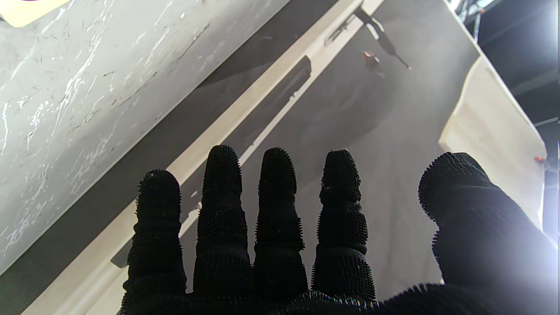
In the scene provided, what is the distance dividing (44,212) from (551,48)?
14.932ft

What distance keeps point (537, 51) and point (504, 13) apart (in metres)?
0.732

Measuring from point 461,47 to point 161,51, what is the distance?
113.8cm

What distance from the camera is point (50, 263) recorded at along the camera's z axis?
0.338 metres

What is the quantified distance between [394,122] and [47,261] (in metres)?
0.805

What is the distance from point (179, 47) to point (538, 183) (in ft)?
4.590

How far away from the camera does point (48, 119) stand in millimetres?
207

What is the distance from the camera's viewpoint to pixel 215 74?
50.7cm

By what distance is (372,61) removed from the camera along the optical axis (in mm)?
721

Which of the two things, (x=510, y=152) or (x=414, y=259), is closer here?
(x=414, y=259)

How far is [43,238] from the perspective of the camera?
0.341 metres

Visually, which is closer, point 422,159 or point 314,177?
point 314,177

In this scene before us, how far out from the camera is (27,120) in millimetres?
187

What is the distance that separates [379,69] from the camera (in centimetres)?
72.5

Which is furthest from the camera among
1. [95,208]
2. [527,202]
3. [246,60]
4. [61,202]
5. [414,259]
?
[527,202]

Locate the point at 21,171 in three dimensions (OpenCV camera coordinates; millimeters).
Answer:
(-239, 10, 220)

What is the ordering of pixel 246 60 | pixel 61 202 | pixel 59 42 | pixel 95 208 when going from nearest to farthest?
pixel 59 42
pixel 61 202
pixel 95 208
pixel 246 60

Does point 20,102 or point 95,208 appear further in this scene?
point 95,208

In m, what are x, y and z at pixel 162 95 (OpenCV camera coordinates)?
(-0.180, -0.102, 0.375)

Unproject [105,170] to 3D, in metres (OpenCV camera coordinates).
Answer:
(-0.274, 0.016, 0.380)

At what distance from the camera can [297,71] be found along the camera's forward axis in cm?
60.2

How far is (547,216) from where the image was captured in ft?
3.092

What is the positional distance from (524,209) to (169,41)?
4.127ft
